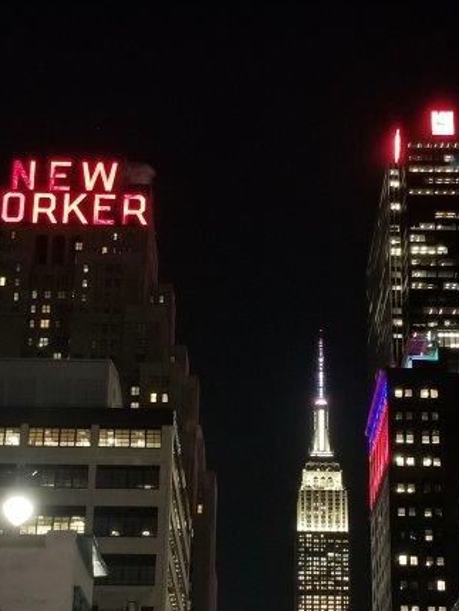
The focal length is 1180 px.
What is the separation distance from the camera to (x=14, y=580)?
55049mm

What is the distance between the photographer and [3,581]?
5492 cm

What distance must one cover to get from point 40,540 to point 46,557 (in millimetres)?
850

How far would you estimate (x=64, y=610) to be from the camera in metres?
55.1

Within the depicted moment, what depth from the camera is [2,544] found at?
185ft

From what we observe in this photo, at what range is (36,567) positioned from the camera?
5554 centimetres

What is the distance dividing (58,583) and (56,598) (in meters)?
0.73

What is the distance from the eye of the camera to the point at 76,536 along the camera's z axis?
57269 mm

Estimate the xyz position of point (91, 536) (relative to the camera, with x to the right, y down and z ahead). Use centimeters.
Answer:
(-739, 1238, 6298)

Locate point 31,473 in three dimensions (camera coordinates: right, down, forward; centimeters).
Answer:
(-463, 394, 2756)

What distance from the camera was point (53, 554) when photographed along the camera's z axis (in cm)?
5593

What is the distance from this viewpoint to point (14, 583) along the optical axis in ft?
180

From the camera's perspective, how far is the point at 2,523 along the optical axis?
67.1 meters

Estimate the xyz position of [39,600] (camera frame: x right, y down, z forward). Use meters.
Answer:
(-8.91, 13.80, 54.86)
